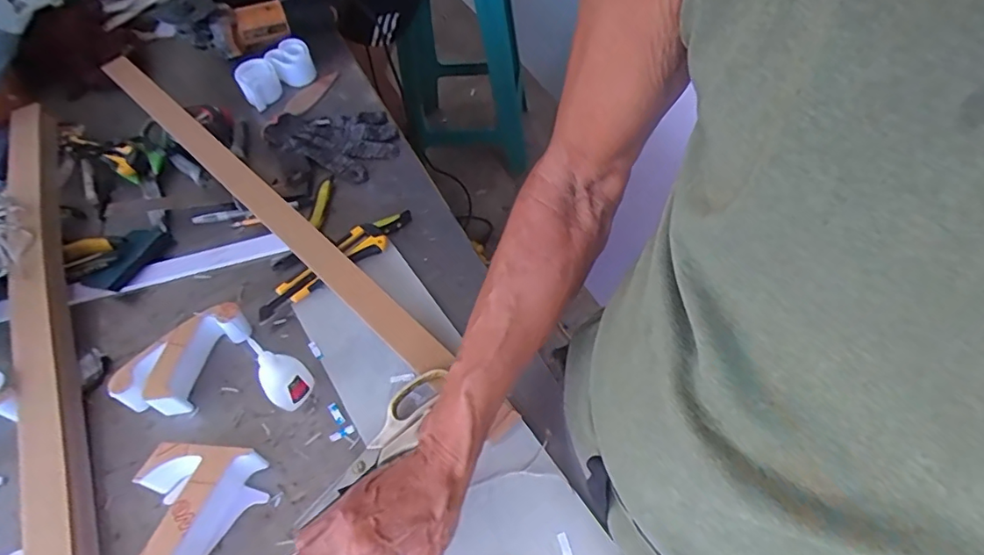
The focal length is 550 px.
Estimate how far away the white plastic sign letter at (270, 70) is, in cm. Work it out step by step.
Opposite edges: (241, 91), (310, 51)
True size ~ 12.6 cm
Size in the image = sqrt((310 - 241)**2 + (91 - 51)**2) = 80 px
Distance from the camera = focal length * true size / size in the image = 550 * 12.6 / 80 = 86.6 cm
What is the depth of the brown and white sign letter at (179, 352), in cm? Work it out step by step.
Opposite edges: (128, 407), (248, 321)
True size ~ 15.6 cm
Size in the image = sqrt((248 - 128)**2 + (407 - 321)**2) = 148 px
Distance from the camera = focal length * true size / size in the image = 550 * 15.6 / 148 = 58.0 cm
